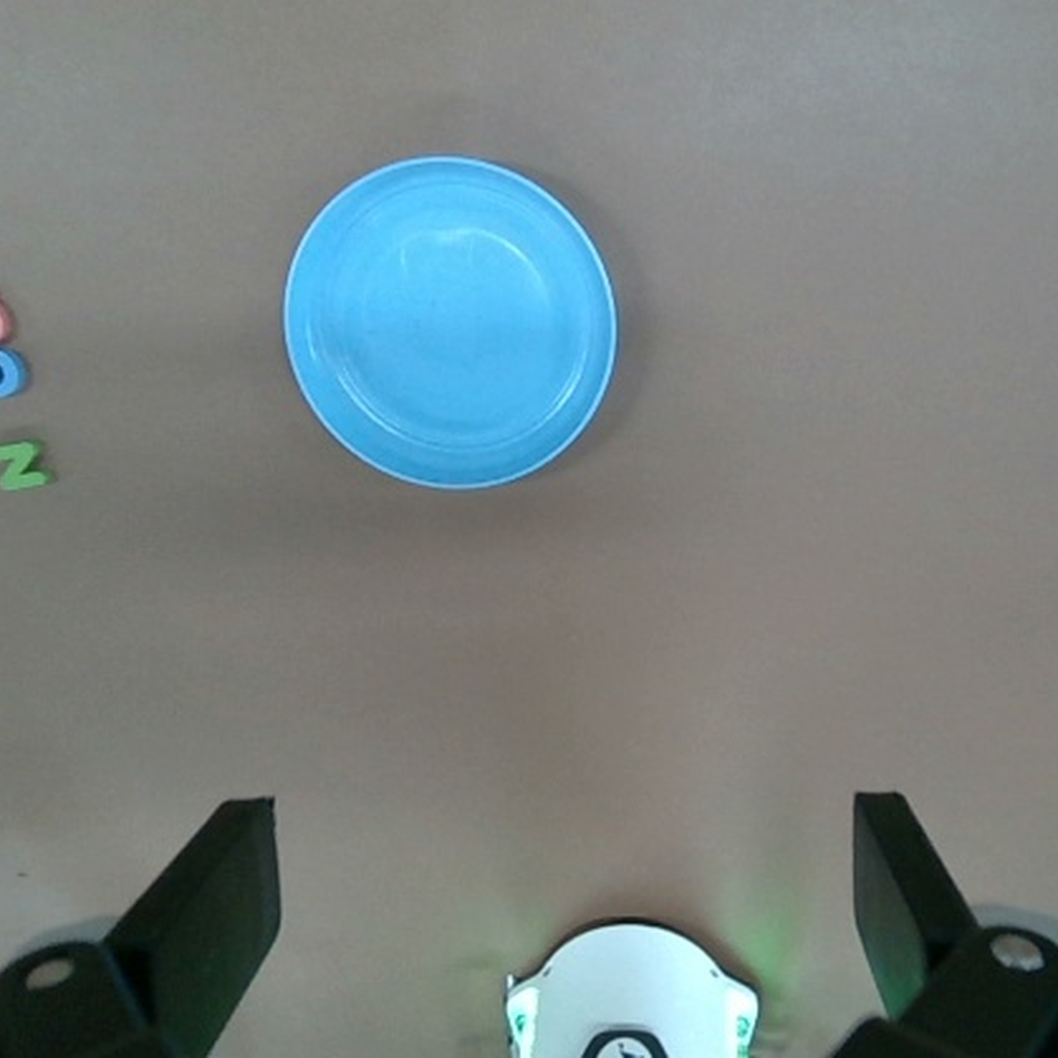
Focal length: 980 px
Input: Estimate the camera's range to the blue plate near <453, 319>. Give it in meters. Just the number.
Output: 0.599
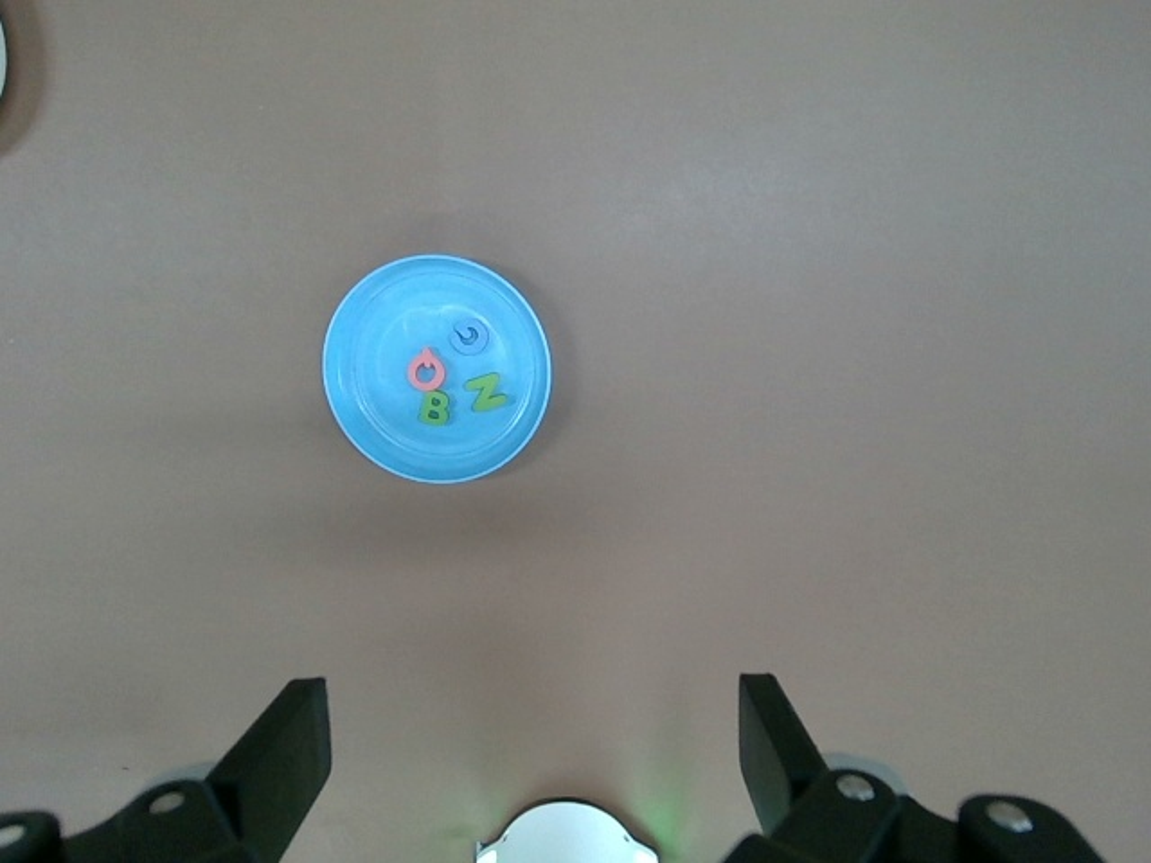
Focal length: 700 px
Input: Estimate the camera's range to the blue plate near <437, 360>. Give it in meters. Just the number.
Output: 0.616
